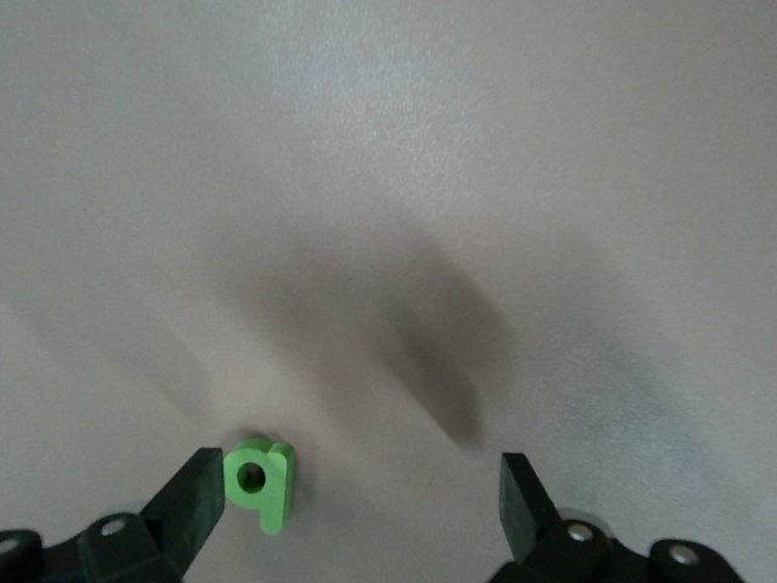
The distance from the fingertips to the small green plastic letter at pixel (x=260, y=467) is 4.1 centimeters.
